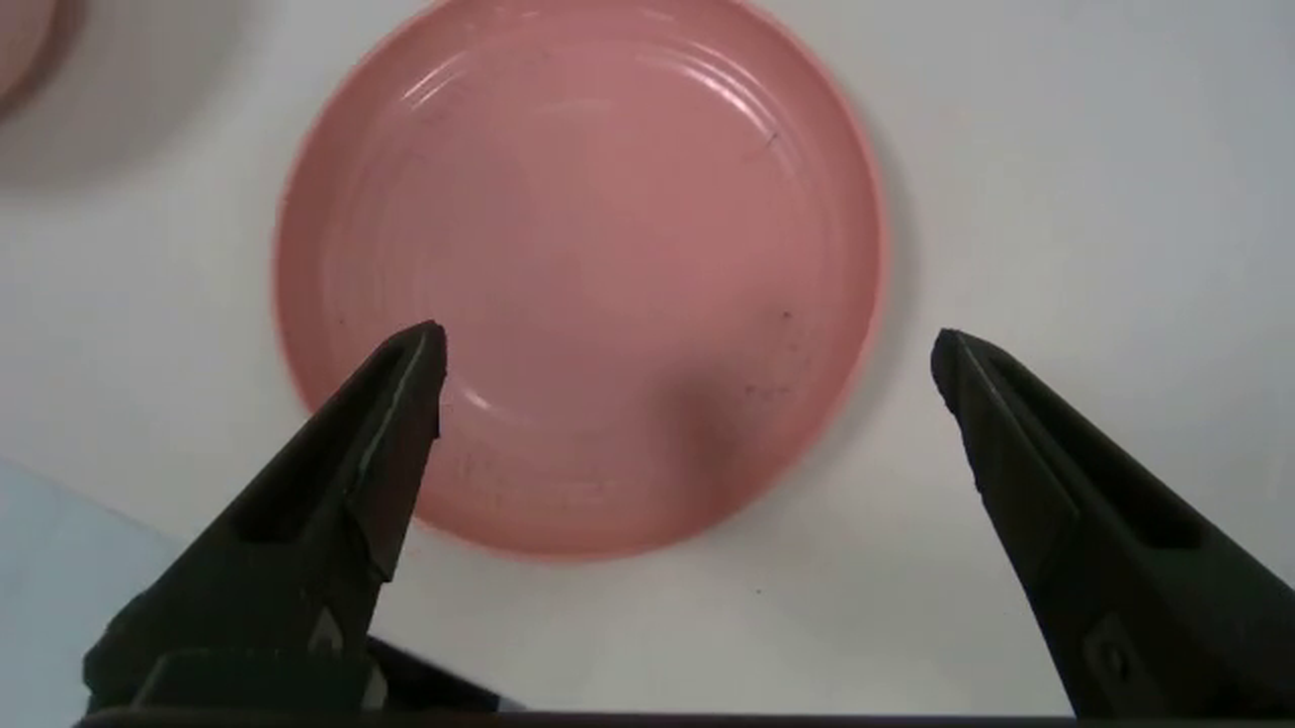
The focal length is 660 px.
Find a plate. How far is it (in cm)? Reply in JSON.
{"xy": [587, 263], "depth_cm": 23.6}
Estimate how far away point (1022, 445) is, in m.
0.097
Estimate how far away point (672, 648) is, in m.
0.207
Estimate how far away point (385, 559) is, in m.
0.095
